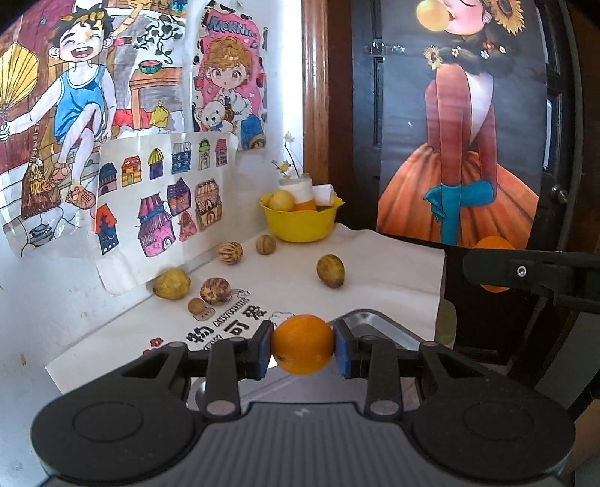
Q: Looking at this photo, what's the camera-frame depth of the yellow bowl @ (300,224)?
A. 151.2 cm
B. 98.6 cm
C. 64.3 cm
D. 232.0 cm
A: C
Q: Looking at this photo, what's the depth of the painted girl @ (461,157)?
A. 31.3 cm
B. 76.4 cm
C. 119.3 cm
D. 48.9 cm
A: B
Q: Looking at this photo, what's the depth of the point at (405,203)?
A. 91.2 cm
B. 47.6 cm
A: A
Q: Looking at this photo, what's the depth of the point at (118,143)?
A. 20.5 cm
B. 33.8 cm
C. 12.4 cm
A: B
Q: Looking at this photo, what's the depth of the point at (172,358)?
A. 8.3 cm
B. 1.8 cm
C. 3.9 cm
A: A
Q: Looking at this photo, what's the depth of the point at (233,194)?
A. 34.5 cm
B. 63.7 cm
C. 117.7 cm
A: B
